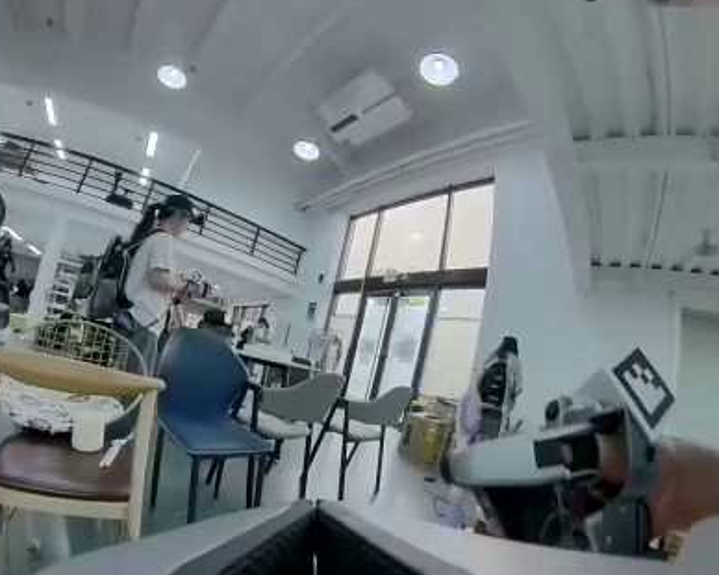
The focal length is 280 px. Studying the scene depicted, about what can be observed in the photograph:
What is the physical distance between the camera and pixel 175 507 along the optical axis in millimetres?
782

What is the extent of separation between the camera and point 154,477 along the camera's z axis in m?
0.772

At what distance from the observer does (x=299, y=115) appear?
5.426m

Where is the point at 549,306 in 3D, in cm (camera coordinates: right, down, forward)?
(230.7, 13.2, 321.3)

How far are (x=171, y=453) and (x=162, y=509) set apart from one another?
1.975 feet

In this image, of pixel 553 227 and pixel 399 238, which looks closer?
pixel 553 227

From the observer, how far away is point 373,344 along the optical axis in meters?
5.093

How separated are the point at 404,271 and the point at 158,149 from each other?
17.776 ft

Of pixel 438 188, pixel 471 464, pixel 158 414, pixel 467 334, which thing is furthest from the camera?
pixel 438 188

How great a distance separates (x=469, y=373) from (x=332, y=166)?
5.323 metres

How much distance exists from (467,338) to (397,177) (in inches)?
134.24

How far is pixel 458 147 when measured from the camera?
467.0 centimetres

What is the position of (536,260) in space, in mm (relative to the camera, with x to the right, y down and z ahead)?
(2279, -430, 3523)

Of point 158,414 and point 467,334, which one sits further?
point 467,334

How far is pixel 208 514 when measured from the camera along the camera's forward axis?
0.820 meters

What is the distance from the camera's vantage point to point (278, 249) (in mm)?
6553

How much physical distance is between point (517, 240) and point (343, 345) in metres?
3.482

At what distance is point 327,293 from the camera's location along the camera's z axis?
19.843 ft

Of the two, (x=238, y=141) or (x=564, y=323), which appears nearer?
(x=564, y=323)

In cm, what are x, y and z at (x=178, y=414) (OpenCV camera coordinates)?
(-74.1, 49.7, 91.5)

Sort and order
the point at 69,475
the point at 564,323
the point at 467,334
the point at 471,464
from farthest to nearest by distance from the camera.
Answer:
the point at 467,334, the point at 564,323, the point at 69,475, the point at 471,464

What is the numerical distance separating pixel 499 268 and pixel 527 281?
16.82 inches

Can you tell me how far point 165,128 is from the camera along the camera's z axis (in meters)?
4.656
